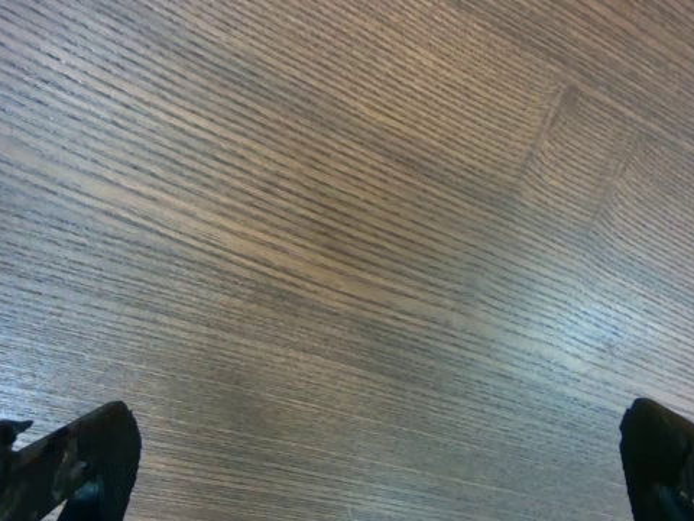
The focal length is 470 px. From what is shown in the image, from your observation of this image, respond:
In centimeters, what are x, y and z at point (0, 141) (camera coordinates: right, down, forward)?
(-8.9, -3.1, 12.8)

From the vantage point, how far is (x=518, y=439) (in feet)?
0.594

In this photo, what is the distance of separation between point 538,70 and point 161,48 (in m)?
0.118

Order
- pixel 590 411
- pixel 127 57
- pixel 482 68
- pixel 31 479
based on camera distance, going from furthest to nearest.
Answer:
pixel 590 411 > pixel 482 68 > pixel 127 57 > pixel 31 479

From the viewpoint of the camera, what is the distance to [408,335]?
162mm

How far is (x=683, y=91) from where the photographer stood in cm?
16.7

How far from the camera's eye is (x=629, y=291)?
0.179 m

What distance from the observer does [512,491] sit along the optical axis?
0.607 feet

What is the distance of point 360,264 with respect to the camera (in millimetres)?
154

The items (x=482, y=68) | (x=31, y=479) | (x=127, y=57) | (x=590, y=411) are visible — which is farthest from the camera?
(x=590, y=411)

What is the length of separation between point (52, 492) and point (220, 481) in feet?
0.289

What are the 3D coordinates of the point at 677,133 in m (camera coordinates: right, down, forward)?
(0.127, -0.049, 0.170)

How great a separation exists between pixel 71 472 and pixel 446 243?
11.9cm

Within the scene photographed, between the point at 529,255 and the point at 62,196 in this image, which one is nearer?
the point at 62,196

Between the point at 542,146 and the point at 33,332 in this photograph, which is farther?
the point at 542,146

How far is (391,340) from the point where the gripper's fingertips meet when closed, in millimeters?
67

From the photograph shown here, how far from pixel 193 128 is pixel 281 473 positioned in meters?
0.116

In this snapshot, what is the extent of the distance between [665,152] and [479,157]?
80 mm

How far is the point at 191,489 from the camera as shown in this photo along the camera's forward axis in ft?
0.514

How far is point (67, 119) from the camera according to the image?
0.130m

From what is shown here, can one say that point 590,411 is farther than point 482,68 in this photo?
Yes

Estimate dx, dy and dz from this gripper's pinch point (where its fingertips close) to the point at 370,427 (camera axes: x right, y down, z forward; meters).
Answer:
(0.002, 0.025, 0.071)

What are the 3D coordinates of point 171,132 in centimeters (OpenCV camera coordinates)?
(-4.9, -3.6, 13.5)

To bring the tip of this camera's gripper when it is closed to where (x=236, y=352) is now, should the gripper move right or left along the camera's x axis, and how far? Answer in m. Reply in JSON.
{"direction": "left", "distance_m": 0.041}

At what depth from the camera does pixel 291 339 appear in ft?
0.506

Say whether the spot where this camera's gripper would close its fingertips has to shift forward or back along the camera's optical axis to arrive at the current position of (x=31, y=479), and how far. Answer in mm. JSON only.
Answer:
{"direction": "back", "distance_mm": 21}

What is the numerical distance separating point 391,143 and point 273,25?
4.8 centimetres
